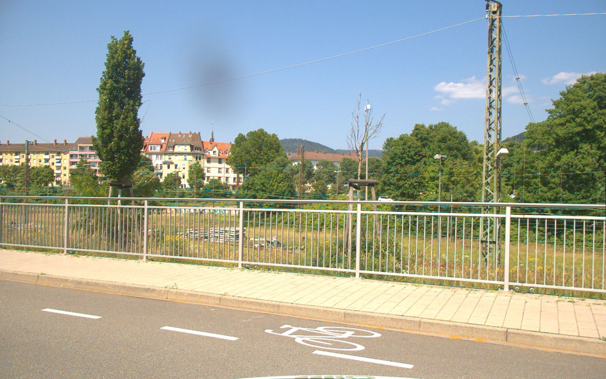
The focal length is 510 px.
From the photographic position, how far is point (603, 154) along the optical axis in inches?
3035

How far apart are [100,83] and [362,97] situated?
7268 millimetres

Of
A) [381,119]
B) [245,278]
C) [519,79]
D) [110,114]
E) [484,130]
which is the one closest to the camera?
[245,278]

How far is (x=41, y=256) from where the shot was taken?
11816 millimetres

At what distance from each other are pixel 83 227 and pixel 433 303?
10.9 meters

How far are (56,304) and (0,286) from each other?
235 cm

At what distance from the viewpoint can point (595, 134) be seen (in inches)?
3014

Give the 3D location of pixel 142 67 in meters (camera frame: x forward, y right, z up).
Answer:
(13.99, -4.53, 3.11)

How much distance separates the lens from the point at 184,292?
7.90 metres

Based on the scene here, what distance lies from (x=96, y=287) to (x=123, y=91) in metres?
6.70

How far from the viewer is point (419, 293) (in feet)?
25.3

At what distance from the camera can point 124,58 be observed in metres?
13.6

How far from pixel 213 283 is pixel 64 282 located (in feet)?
8.95

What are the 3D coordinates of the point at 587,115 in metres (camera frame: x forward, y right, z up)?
(76.15, 41.78, 10.09)

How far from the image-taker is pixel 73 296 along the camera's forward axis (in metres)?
8.17

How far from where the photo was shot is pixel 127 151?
45.1 ft

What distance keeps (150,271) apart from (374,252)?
4507mm

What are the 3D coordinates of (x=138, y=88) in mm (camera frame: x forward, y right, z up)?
(14102, -4693, 2569)

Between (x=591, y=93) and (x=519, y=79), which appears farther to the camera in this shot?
(x=591, y=93)

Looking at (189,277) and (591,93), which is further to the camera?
(591,93)

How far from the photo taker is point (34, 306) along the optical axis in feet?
23.9

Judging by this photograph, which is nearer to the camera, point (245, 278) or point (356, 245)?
point (245, 278)

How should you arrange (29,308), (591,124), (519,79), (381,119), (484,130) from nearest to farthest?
(29,308) → (381,119) → (484,130) → (519,79) → (591,124)
